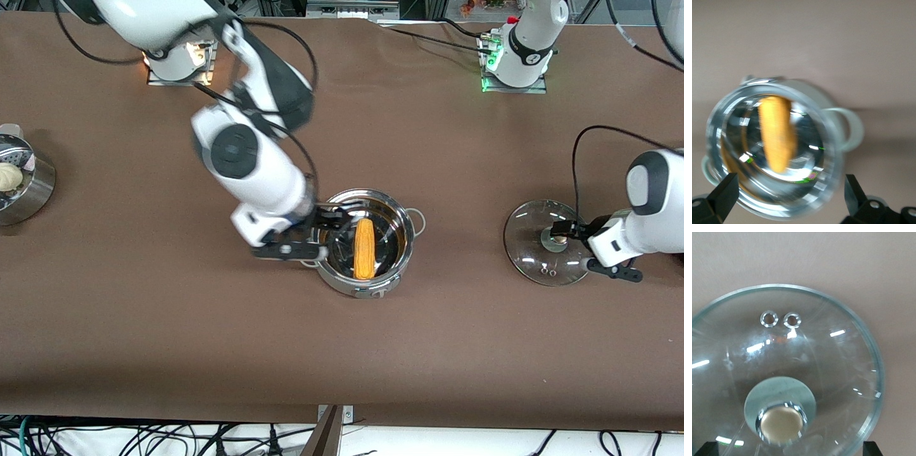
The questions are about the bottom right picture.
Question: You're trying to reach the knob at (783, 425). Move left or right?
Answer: I'm going with left.

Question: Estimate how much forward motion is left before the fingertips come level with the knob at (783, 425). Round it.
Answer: That'd be 0.05m.

